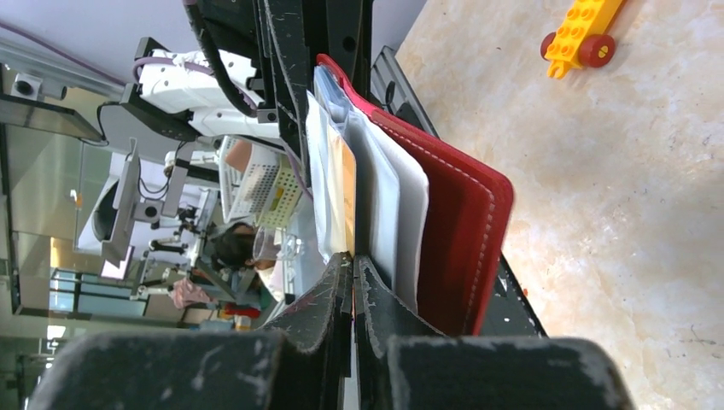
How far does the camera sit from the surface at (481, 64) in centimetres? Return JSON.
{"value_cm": 47.5}
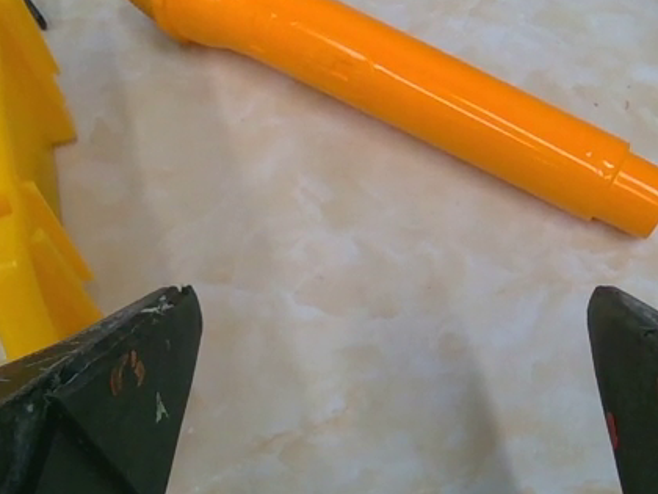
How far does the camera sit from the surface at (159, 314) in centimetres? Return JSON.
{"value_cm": 13.0}
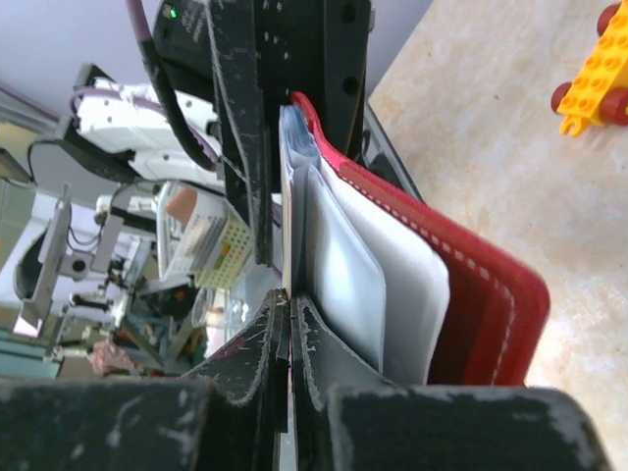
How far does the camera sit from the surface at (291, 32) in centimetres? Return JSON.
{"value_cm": 20.2}
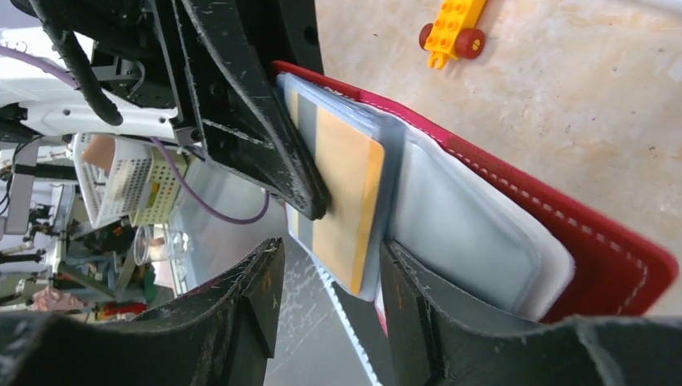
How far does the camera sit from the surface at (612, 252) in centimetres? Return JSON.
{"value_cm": 8.6}
